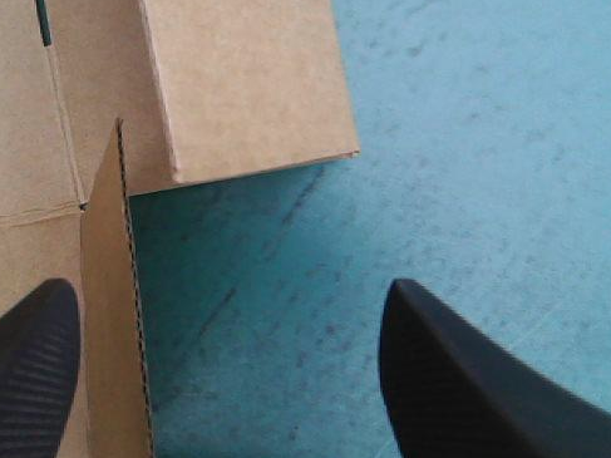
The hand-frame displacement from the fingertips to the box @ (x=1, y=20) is 8.3 centimetres to the left, 4.0 centimetres up and 13.2 centimetres forward.
